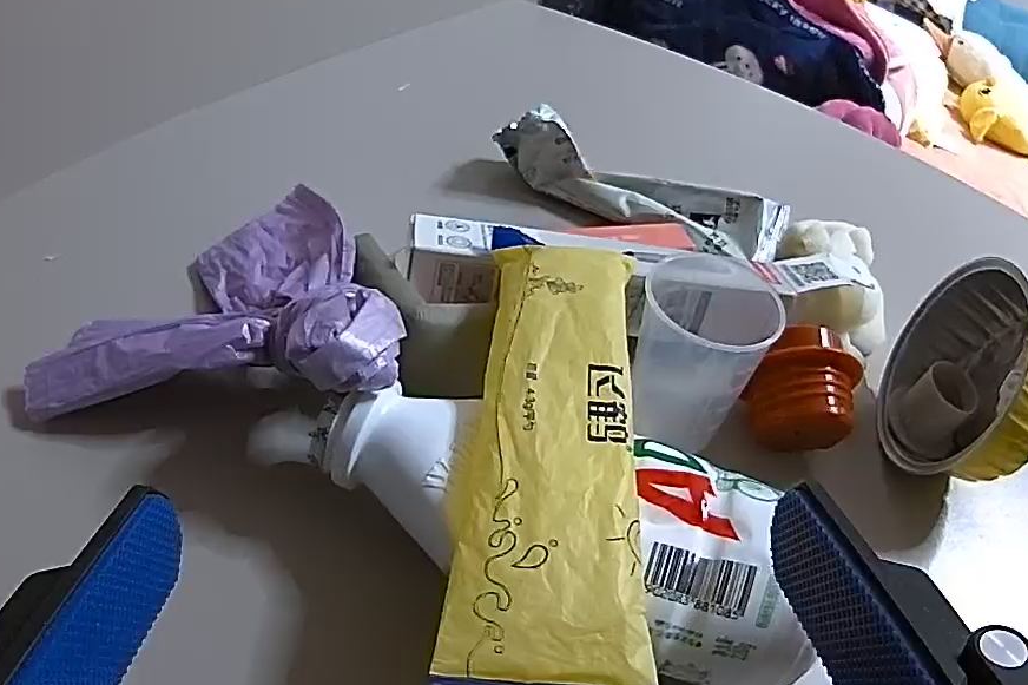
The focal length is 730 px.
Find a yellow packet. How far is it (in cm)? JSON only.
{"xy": [545, 638], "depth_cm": 13.9}
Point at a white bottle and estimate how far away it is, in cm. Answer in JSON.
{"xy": [722, 623], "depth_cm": 15.5}
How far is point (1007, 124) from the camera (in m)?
1.174
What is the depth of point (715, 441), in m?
0.238
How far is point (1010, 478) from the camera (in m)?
0.231
